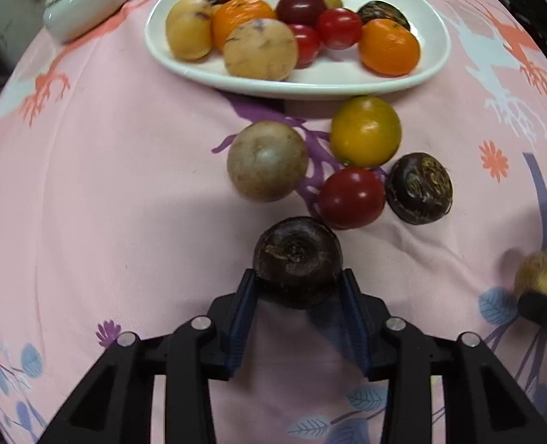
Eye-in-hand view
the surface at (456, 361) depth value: 57 mm
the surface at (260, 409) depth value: 110 mm
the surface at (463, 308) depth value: 117 mm
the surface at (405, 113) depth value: 147 mm
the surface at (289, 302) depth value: 113 mm
